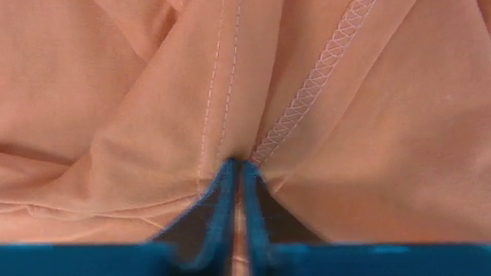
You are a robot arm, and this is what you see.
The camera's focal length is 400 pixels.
Operator: You're trying to reach the orange cloth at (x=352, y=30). Move left or right?
Robot: right
